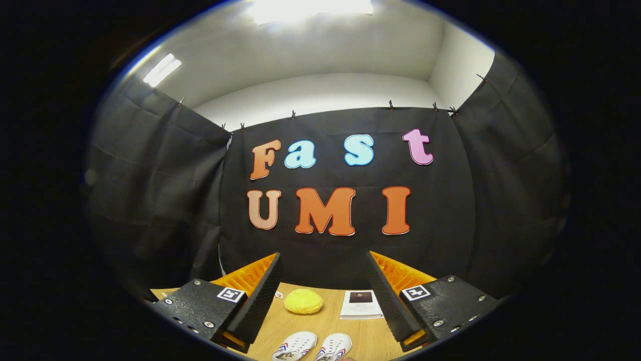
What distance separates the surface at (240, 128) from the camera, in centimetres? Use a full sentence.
From the lens, the surface at (240, 128) is about 154.7 centimetres away.
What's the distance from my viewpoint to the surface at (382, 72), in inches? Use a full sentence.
In this image, the depth of the surface at (382, 72) is roughly 75.4 inches.
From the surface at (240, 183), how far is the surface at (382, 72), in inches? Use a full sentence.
The surface at (240, 183) and the surface at (382, 72) are 107.9 inches apart.
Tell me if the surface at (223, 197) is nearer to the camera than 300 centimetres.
yes
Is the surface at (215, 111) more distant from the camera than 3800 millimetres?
no
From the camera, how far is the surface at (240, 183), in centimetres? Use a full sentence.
The depth of the surface at (240, 183) is 121.4 centimetres.
